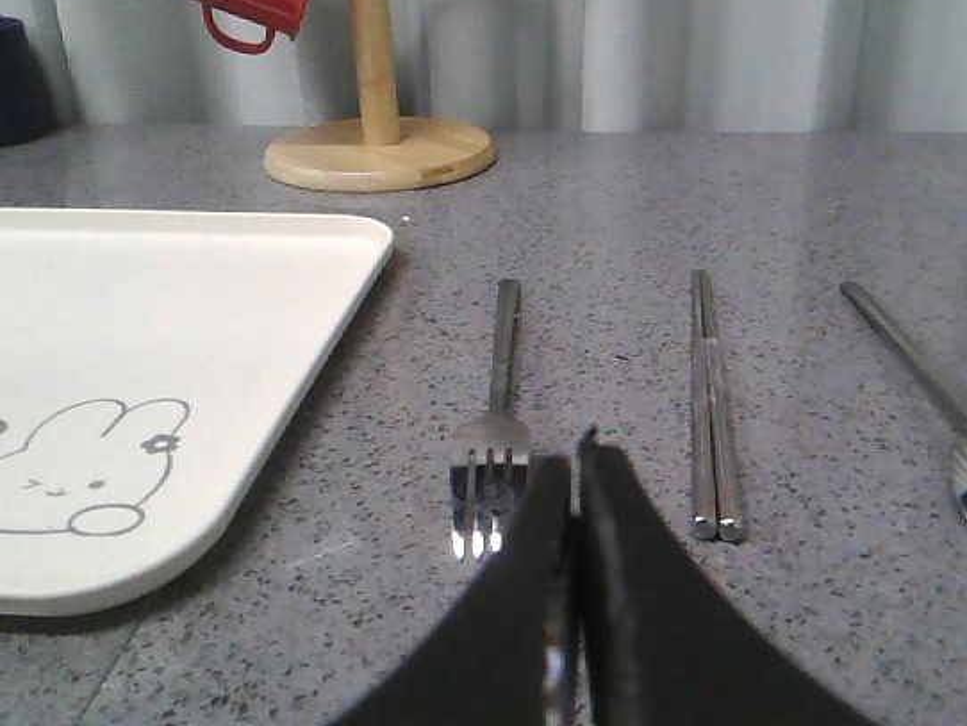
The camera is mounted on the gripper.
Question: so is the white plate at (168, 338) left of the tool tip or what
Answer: Yes

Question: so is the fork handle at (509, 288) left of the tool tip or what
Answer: Yes

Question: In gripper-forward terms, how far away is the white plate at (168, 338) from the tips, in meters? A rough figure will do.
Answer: 0.22 meters

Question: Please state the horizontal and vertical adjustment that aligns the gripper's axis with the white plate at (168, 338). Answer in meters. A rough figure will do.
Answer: Left 0.16 meters, then down 0.08 meters

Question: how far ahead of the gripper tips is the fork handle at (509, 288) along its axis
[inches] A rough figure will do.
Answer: 11 inches

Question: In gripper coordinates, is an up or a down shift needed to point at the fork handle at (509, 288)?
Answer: Down

